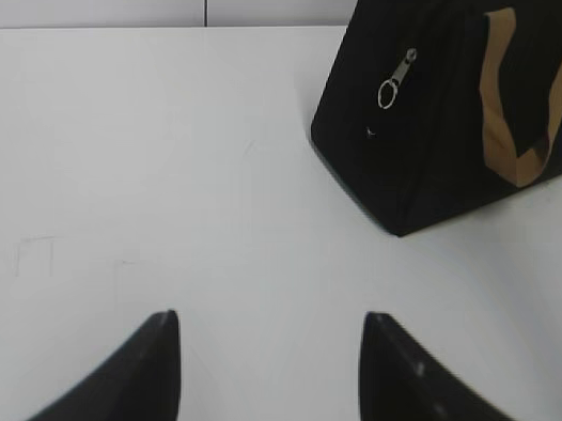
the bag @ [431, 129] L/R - Right
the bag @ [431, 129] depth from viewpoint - 37.2 centimeters
